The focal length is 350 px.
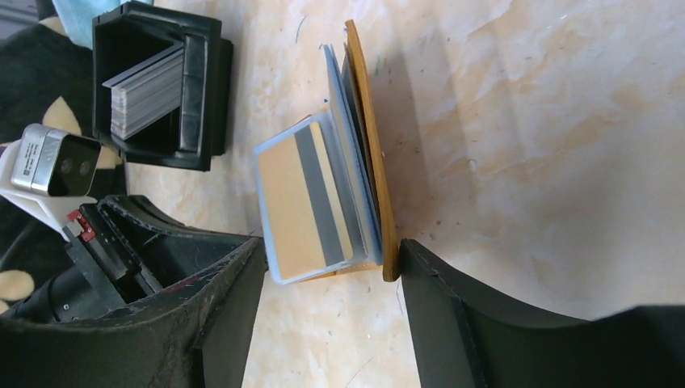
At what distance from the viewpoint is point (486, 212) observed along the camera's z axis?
15.1 centimetres

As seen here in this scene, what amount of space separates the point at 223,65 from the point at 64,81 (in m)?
0.399

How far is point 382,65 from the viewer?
189 millimetres

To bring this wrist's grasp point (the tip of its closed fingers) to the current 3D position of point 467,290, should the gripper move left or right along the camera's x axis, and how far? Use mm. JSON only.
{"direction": "right", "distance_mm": 36}

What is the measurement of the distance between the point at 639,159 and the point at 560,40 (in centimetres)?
5.1

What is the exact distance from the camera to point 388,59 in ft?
0.608

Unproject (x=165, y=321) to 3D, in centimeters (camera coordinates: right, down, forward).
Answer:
(-3.4, 2.4, 6.6)

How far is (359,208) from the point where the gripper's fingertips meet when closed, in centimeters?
3.9

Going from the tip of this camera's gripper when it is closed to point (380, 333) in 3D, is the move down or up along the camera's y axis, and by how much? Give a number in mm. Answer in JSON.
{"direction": "down", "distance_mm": 58}

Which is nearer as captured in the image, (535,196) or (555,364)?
(555,364)

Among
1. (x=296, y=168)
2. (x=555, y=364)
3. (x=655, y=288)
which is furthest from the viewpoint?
(x=296, y=168)

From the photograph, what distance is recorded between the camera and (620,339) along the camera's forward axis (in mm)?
39

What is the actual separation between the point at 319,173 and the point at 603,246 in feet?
0.454

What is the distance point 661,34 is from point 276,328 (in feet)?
0.902

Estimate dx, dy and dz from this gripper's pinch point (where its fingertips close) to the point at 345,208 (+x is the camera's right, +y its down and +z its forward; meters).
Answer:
(0.005, -0.014, 0.045)

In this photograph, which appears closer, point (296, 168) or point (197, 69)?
point (296, 168)

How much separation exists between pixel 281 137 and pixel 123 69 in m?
0.261

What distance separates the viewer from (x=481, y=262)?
15.4 cm

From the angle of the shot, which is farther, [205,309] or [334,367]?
[334,367]

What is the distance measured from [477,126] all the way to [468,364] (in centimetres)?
10.8

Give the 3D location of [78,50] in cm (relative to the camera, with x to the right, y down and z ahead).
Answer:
(-41.7, -23.0, 54.5)

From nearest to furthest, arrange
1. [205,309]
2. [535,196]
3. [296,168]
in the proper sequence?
1. [205,309]
2. [535,196]
3. [296,168]

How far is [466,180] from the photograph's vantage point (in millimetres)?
157

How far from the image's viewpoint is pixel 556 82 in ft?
0.426

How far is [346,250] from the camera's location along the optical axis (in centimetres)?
19.1

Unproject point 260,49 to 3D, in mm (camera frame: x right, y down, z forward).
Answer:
(-65, -115, 274)

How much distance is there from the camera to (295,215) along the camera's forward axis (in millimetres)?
213
